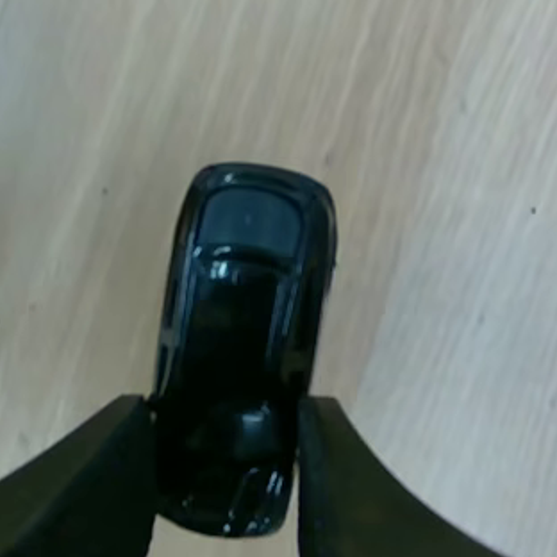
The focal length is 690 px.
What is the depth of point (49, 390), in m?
0.163
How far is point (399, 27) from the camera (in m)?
0.169
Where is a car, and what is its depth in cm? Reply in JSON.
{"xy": [243, 338], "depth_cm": 11.7}
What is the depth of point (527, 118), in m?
0.172
